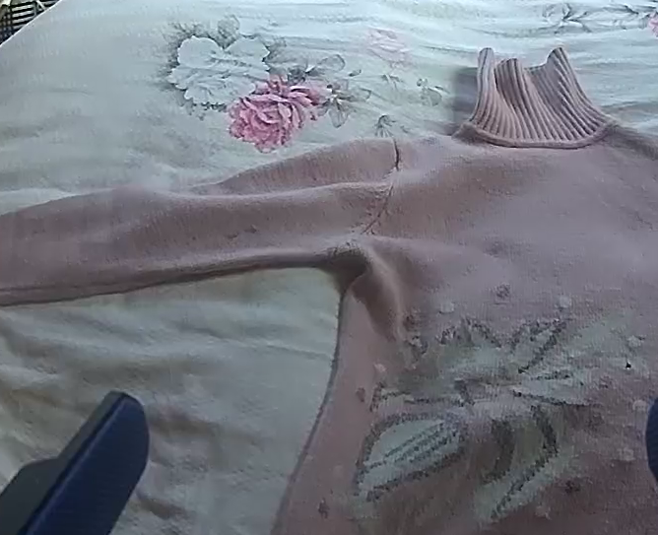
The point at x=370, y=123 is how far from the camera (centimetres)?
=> About 66.4cm from the camera.
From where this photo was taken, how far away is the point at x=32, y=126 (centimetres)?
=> Roughly 69.0cm.
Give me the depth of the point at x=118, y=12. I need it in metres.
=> The depth is 0.829m.
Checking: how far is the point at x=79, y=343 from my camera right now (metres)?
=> I'd say 0.500m.
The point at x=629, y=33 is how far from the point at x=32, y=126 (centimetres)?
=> Around 81.7cm, point to point.
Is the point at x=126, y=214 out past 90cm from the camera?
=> no
